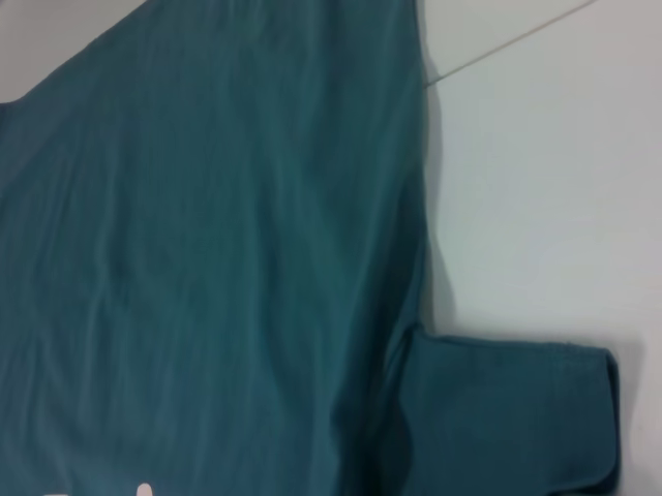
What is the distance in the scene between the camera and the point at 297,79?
41.3 centimetres

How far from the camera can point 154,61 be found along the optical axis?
0.560 m

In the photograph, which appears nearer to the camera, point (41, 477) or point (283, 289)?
point (283, 289)

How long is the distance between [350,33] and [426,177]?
14.2cm

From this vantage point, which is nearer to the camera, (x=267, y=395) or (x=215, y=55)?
(x=267, y=395)

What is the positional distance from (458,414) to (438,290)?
5.7cm

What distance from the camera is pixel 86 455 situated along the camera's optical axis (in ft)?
1.199

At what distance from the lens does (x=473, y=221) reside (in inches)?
11.13

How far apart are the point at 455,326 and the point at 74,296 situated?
0.306 meters

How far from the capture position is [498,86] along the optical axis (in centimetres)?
31.1

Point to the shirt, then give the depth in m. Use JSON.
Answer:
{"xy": [207, 258], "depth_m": 0.384}

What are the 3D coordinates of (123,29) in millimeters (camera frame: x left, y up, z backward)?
(215, 224, -637)

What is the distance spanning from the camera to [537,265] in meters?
0.255

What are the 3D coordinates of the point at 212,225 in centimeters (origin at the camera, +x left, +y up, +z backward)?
(7.9, 1.6, -39.7)

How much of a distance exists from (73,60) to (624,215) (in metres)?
0.618

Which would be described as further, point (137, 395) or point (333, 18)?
point (333, 18)

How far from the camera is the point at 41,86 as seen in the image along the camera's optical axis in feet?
2.290

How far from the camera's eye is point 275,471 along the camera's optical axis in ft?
0.919
